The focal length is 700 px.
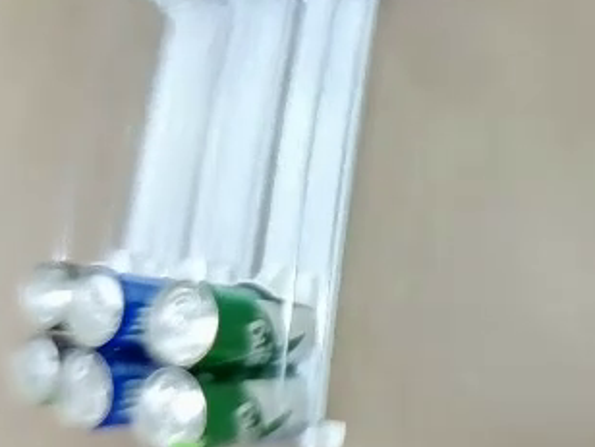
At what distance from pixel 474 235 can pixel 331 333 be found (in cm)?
12.9

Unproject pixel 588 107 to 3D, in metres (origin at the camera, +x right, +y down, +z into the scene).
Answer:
(0.201, -0.082, 0.458)

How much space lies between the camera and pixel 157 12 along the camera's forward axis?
0.680 metres

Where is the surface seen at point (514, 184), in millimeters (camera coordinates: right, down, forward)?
(150, -27, 474)

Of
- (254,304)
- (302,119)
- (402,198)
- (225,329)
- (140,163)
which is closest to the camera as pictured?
(225,329)

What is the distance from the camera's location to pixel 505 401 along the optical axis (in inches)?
17.72

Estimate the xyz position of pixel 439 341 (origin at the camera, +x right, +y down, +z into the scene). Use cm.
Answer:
(9.8, 8.3, 48.0)

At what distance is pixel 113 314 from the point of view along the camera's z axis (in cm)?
44.4

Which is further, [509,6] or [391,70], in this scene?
[391,70]

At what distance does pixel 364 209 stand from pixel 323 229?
0.034 m

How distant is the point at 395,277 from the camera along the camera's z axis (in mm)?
505

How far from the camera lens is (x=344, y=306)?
0.520 meters

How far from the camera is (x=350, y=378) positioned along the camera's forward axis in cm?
50.8

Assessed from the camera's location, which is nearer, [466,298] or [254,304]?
[254,304]

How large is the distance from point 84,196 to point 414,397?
384 millimetres

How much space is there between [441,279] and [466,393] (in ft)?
0.270

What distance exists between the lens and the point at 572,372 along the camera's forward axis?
1.415 feet

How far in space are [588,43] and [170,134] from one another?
1.194 ft

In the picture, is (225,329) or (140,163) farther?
(140,163)

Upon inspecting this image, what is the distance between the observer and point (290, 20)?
1.933 feet

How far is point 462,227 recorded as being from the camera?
0.487 metres

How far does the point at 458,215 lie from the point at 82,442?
41.0 centimetres

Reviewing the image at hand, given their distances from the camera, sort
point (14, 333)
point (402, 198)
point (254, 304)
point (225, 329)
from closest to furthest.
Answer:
point (225, 329) → point (254, 304) → point (402, 198) → point (14, 333)
